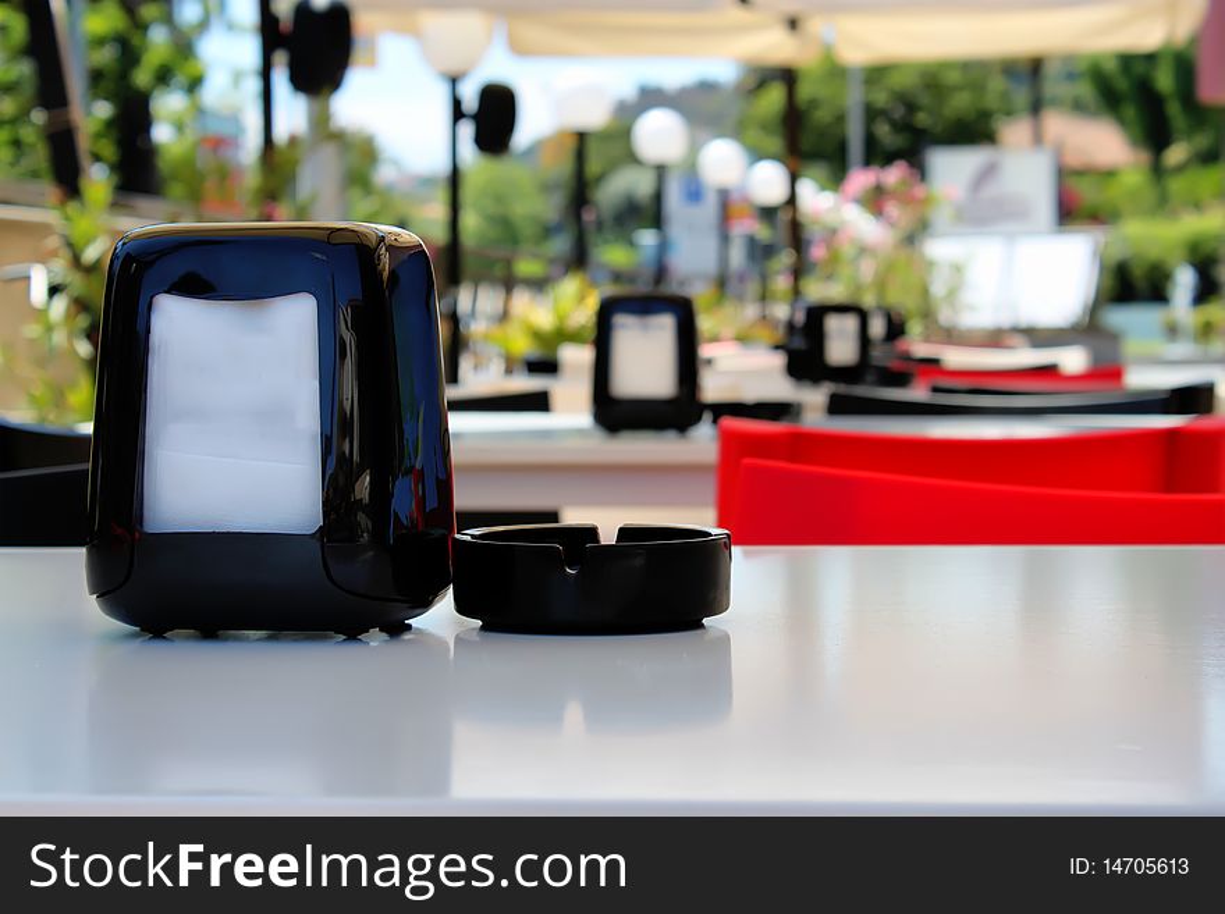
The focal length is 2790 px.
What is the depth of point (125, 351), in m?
0.933
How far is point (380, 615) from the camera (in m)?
0.919
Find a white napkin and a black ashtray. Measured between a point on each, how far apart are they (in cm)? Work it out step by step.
White napkin: at (233, 415), depth ≈ 93.0 cm
Black ashtray: at (592, 576), depth ≈ 91.6 cm
Gap across the image ≈ 13.1 cm
Depth gap = 93.0 − 91.6 = 1.4 cm
Straight-line distance = √(gap across the image² + depth gap²) = √(13.1² + 1.4²) = 13.2 cm
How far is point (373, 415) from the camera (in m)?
0.924
